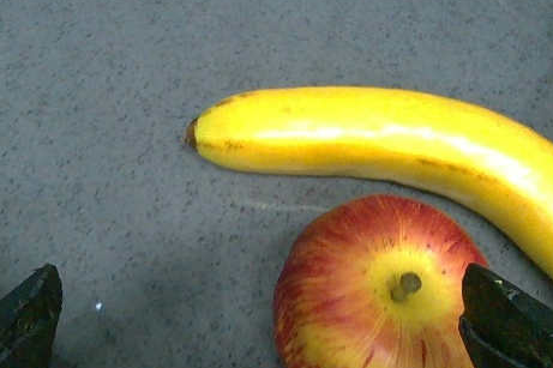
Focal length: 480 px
Prompt: To point my fingers straight at the red apple, up or down in my image?
Response: down

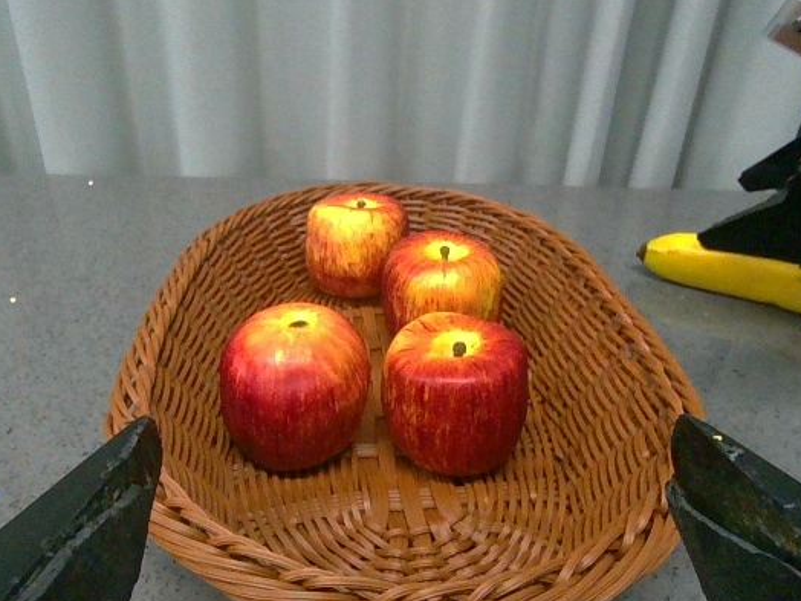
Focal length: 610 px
Prompt: To point my fingers straight at the apple basket at column 398, row 566, up or down in my image?
Response: down

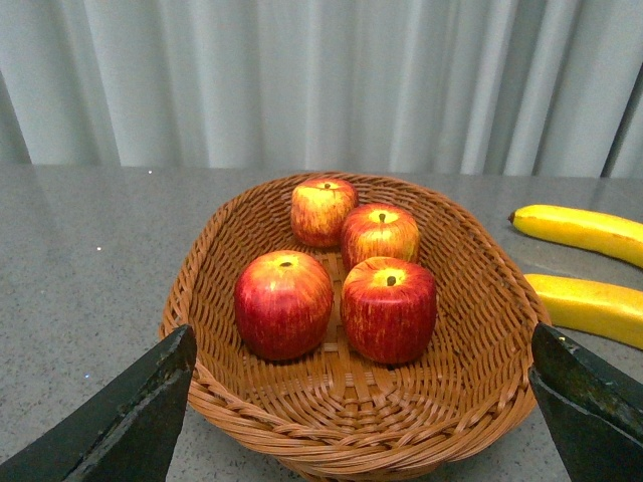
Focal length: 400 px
Prompt: To point my fingers straight at the apple basket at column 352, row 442, up or down in my image?
Response: down

